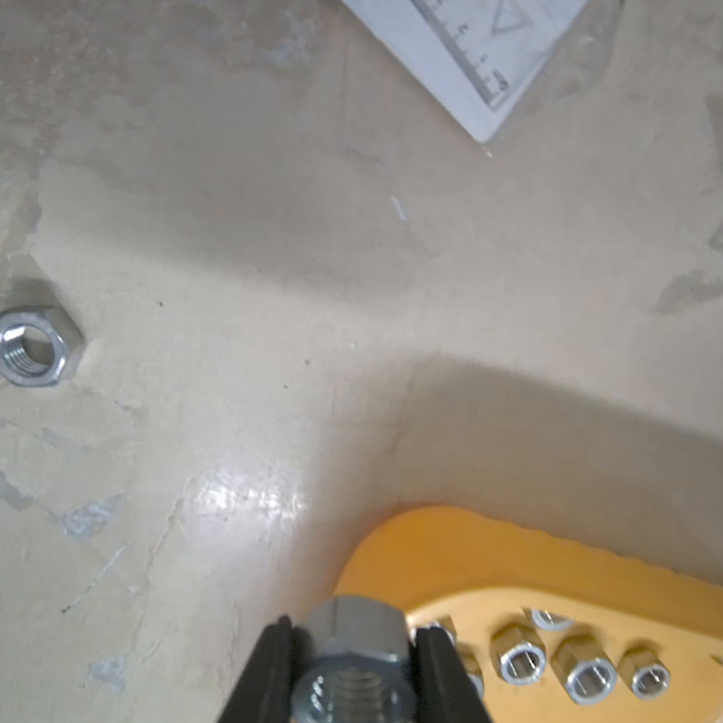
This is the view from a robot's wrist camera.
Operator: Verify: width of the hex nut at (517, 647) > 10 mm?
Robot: Yes
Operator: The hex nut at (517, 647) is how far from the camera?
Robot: 8.0 in
